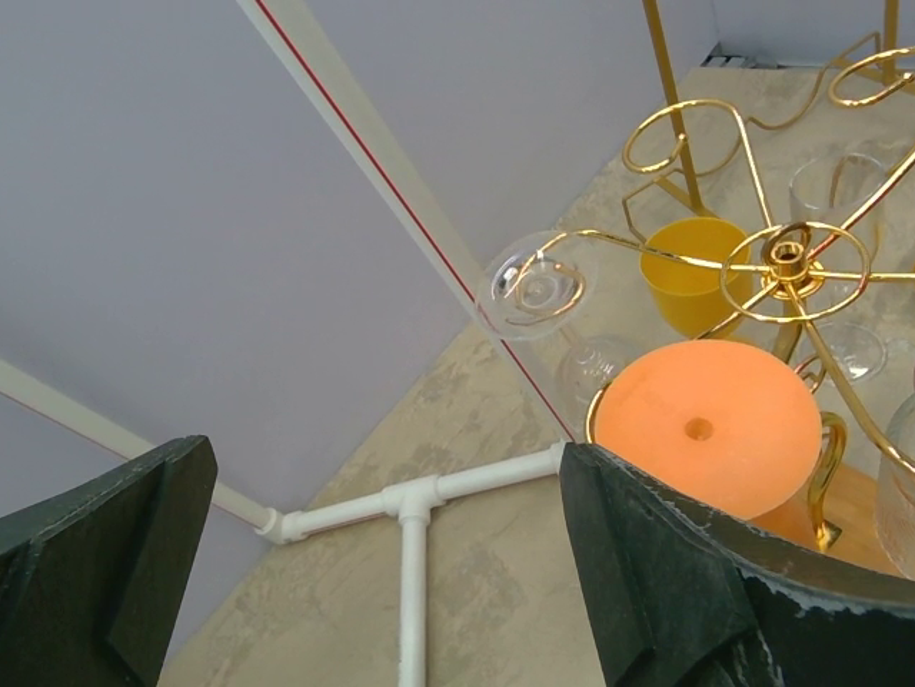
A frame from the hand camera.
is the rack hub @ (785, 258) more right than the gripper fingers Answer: yes
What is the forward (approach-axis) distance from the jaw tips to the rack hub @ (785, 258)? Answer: 0.123 m
